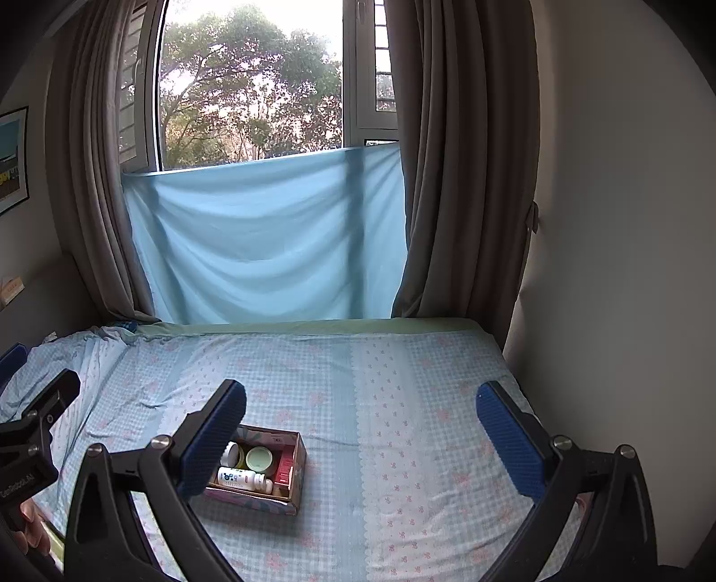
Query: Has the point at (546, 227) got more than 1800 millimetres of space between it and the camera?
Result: no
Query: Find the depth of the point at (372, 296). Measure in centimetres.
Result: 123.1 centimetres
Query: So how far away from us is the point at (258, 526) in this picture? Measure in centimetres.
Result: 42.1 centimetres
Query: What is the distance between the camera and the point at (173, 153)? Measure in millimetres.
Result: 863 millimetres
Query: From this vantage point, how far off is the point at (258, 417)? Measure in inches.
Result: 26.4 inches
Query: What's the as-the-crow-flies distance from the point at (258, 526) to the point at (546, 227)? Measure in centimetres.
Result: 117.7 centimetres
